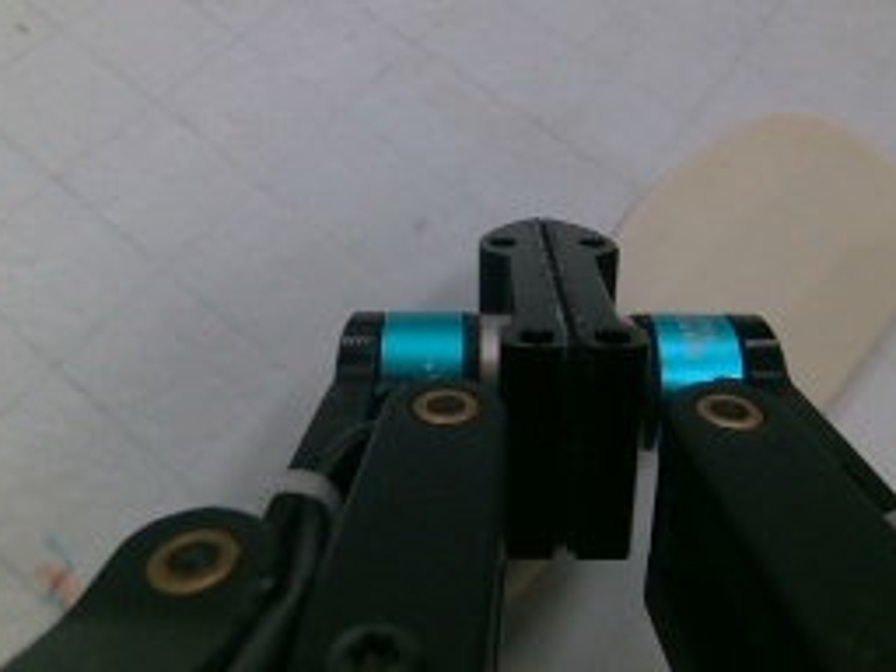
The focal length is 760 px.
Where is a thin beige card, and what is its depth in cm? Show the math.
Pixel: (792, 243)
Edges: (668, 176), (890, 323)
Apparent size = sqrt((890 - 668)^2 + (323 - 176)^2) = 266 px
Real size: about 4.2 cm
Distance from the camera = focal length * real size / apparent size = 760 * 4.2 / 266 = 12.0 cm
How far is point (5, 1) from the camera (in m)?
0.132
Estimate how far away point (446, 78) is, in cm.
13.5
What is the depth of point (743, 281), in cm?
12.2
